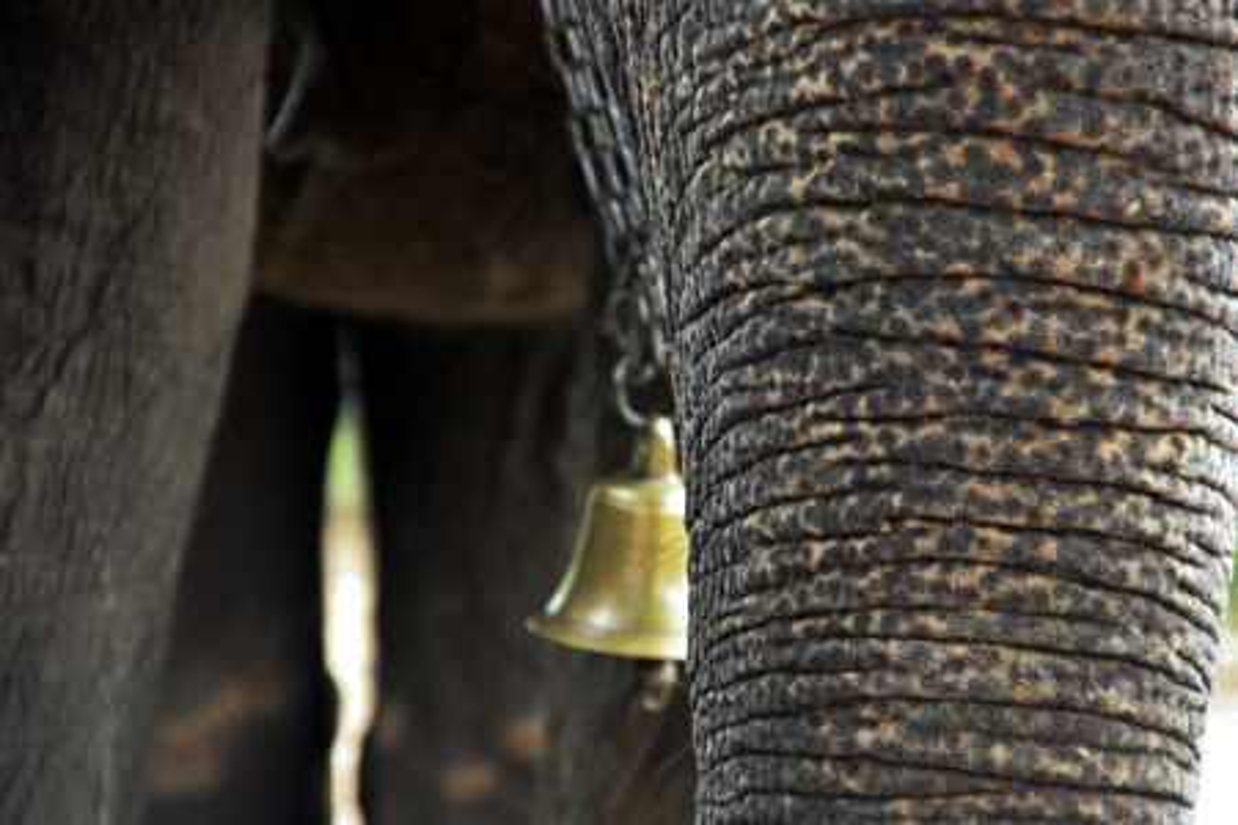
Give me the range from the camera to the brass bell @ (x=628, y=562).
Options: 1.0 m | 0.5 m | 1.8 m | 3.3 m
1.8 m
